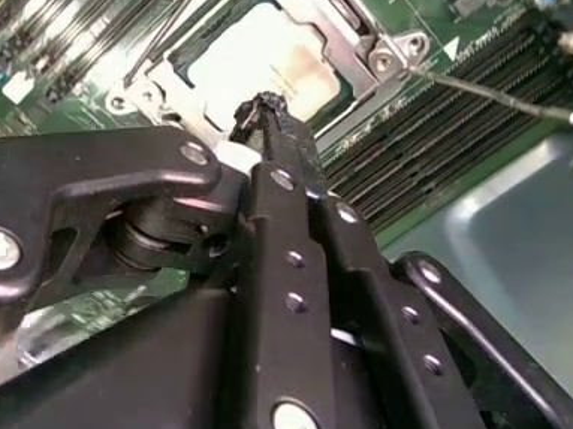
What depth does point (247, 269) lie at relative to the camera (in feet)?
0.303

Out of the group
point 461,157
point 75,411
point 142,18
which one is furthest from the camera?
point 461,157

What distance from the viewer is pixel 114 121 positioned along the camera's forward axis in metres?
0.221

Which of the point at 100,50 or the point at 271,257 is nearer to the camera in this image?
the point at 271,257

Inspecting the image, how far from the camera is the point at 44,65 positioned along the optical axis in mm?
201

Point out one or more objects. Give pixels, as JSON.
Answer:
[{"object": "thin wire lever", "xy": [504, 97]}]

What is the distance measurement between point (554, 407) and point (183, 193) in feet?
0.244

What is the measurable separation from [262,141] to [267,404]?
96 mm

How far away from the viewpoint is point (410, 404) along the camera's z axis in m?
0.082

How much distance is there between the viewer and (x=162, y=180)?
0.104 metres

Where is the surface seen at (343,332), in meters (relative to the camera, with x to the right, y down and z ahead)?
(0.009, 0.020, 0.102)

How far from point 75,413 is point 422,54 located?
7.25 inches

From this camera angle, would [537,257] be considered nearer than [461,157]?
Yes

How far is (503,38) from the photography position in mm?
211

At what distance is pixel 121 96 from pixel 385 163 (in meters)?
0.104

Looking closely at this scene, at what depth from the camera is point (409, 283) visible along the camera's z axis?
0.121 m

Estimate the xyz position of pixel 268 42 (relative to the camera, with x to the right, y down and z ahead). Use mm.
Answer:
(-6, -59, 201)

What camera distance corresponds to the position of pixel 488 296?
8.21 inches
